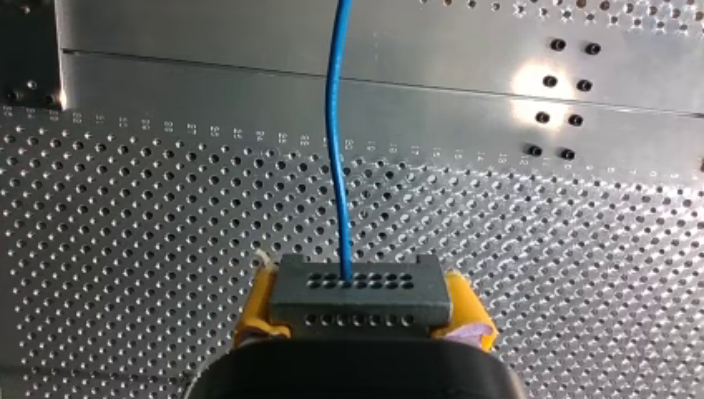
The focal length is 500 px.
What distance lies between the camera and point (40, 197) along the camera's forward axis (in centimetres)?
46.0

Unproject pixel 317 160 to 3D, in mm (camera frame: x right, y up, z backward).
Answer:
(-33, 48, -451)

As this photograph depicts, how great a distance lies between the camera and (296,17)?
414 mm

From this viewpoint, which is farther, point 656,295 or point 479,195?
point 656,295

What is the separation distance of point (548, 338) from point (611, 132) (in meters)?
0.211

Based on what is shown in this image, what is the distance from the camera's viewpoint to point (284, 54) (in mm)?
423

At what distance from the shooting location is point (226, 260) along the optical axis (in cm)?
48.1

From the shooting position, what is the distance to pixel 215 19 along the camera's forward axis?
1.358ft

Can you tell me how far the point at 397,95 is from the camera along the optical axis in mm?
434

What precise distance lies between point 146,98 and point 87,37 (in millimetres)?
66

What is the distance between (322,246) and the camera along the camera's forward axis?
477 mm

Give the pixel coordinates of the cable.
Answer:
[334, 150]

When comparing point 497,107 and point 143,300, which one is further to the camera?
point 143,300

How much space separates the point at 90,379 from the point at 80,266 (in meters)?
0.129

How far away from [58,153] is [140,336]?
19.4 cm

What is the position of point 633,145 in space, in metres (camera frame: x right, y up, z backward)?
(0.250, 0.061, -0.449)

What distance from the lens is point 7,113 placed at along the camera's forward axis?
1.431 feet
